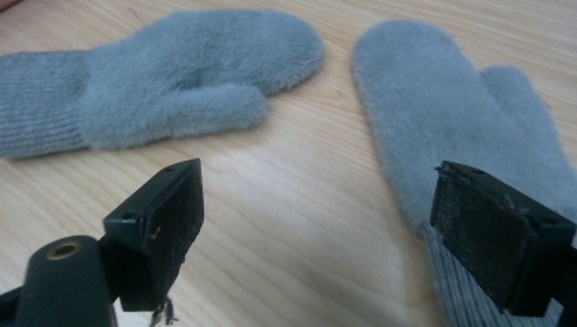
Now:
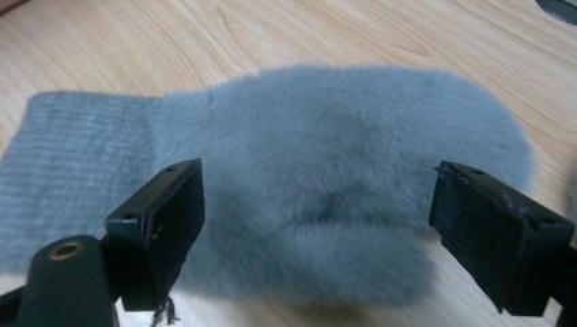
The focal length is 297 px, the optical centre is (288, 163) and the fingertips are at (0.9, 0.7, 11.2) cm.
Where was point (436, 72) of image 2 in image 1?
[261, 10]
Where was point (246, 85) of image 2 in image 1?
[144, 29]
